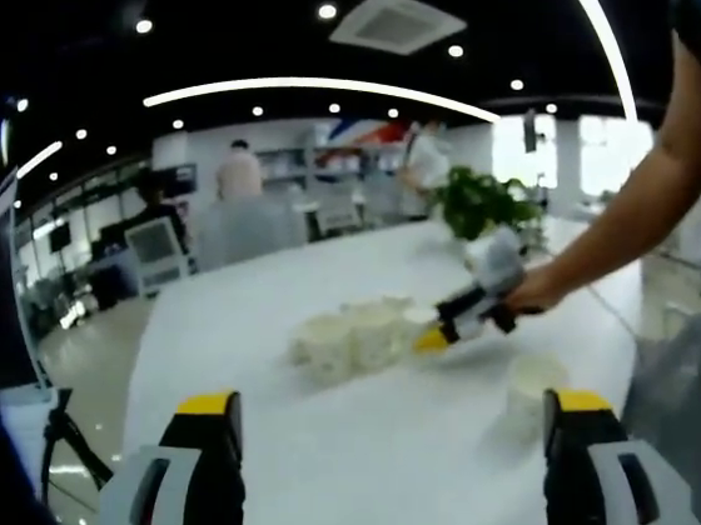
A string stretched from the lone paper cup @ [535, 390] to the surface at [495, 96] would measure 567.6 centimeters.
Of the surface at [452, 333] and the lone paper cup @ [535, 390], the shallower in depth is the lone paper cup @ [535, 390].
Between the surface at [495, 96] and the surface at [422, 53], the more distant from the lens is the surface at [495, 96].
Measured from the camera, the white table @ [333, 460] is 23.2 centimeters away.
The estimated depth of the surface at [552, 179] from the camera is 409.9 centimeters.
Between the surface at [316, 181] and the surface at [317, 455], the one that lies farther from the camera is the surface at [316, 181].
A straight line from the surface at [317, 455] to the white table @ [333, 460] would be 2.0 centimeters long.
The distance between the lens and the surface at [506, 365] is 32.9 centimeters.
